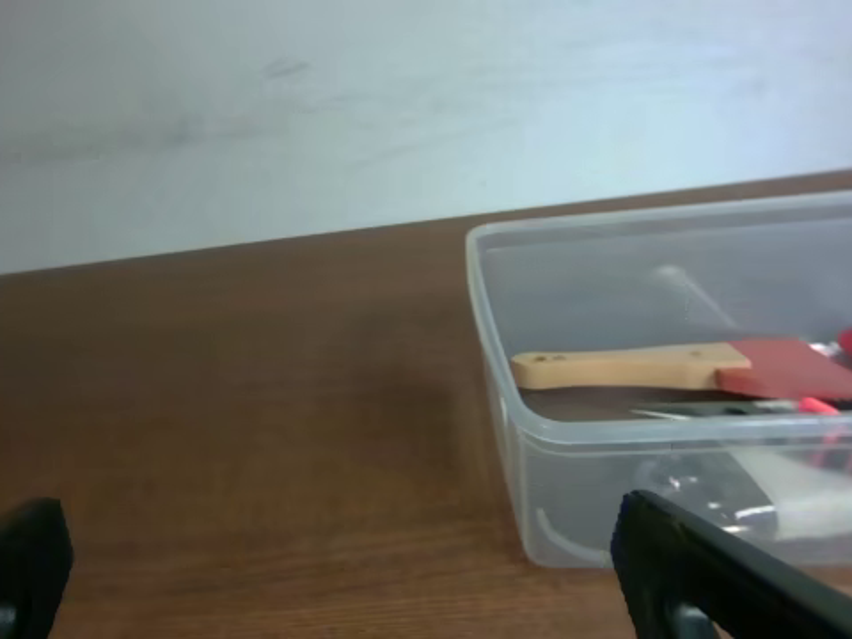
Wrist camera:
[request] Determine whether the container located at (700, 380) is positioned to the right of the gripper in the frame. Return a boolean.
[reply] true
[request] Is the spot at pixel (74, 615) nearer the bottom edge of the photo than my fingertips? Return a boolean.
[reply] True.
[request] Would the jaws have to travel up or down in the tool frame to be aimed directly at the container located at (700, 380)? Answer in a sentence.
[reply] In the gripper's own frame, the vertical direction toward the container located at (700, 380) is down.
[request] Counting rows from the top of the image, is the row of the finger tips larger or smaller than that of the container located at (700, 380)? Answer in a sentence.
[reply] The row number is larger for the finger tips.
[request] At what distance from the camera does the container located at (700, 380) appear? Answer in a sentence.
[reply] The container located at (700, 380) lies at roughly 0.329 m from the camera.
